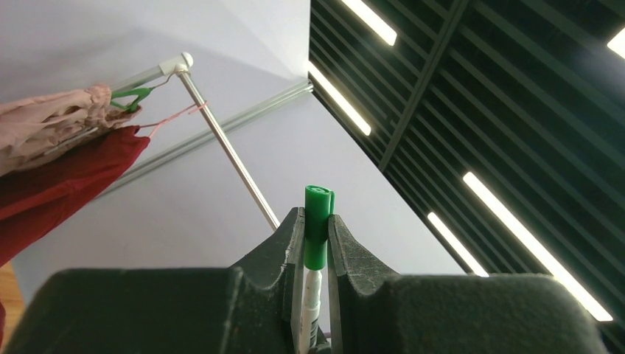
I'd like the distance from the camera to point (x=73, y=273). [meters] 0.03 m
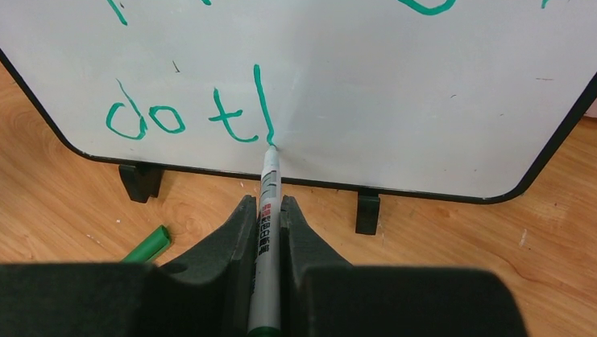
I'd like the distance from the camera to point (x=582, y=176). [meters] 0.23 m
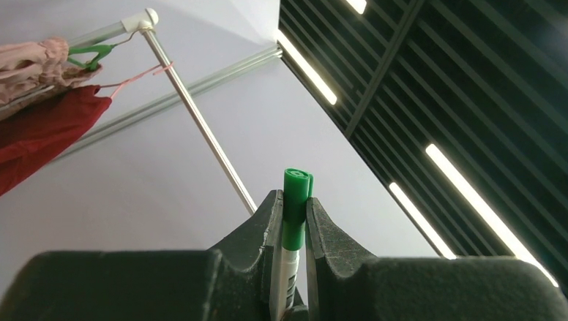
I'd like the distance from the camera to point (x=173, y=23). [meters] 0.76 m
